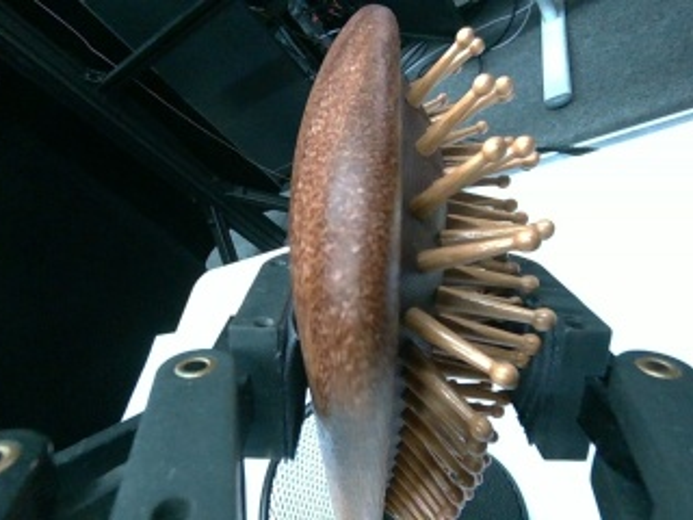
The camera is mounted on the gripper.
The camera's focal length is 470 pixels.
In this picture, how far from the camera is point x=204, y=245 (m)?
=> Point x=204, y=245 is at a depth of 1.67 meters.
I'd like the distance from the camera to point x=594, y=204. Answer in m.
=> Along the camera's viewing axis, point x=594, y=204 is 0.32 meters out.
How far is point x=9, y=282 from where the picture was taken (m)?
=> The distance from the camera to point x=9, y=282 is 1.18 meters.
Along the viewing direction, how far away is point x=241, y=144 (m)?
=> The camera is separated from point x=241, y=144 by 1.57 meters.
I need to know: is point x=423, y=178 nearer the camera than point x=133, y=254 is?
=> Yes.
Point x=204, y=178 is how far from the camera (m)?
=> The image puts point x=204, y=178 at a depth of 1.50 meters.
